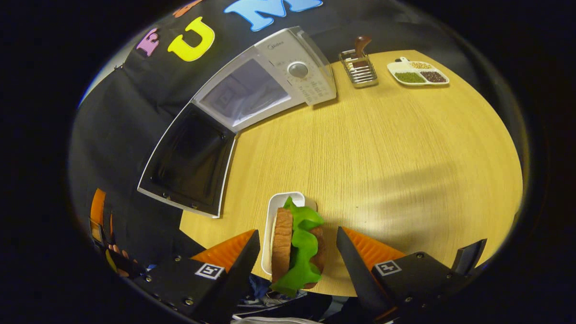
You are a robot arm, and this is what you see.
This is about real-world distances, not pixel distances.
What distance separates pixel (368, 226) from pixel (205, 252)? 202 millimeters
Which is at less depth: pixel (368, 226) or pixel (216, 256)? pixel (216, 256)
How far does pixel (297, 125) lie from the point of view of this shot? 383 millimeters
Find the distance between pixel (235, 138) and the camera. 546 millimeters
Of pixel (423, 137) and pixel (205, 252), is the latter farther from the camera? no
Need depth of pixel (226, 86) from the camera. 371 millimeters
